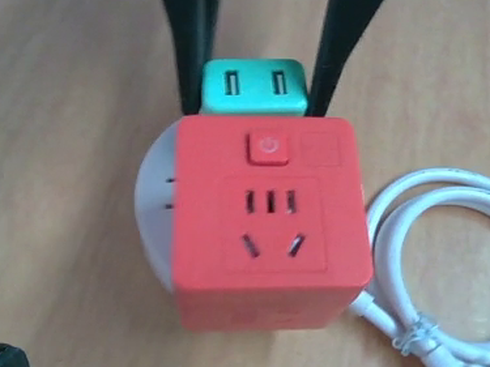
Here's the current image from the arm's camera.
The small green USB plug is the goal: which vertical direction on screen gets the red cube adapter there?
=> Up
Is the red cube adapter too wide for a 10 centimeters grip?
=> No
